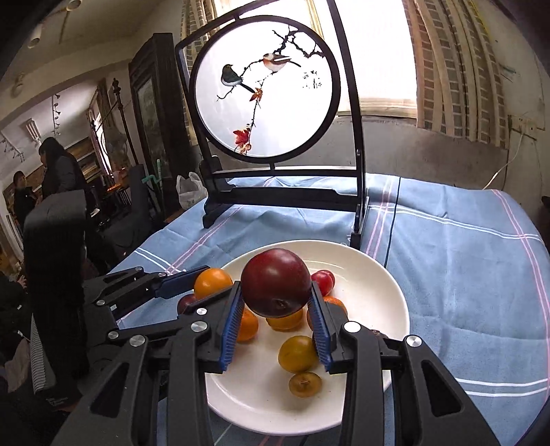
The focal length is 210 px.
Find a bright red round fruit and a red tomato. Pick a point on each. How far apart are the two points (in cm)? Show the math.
Bright red round fruit: at (275, 279), depth ≈ 10.0 cm
Red tomato: at (325, 282), depth ≈ 22.2 cm
Gap in the image plane ≈ 6.2 cm
Depth gap = 22.2 − 10.0 = 12.2 cm
Straight-line distance = √(gap in the image plane² + depth gap²) = √(6.2² + 12.2²) = 13.7 cm
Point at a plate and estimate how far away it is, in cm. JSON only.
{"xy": [251, 395], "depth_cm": 16.3}
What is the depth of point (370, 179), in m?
0.49
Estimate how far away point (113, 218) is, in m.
2.72
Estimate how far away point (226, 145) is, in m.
0.40
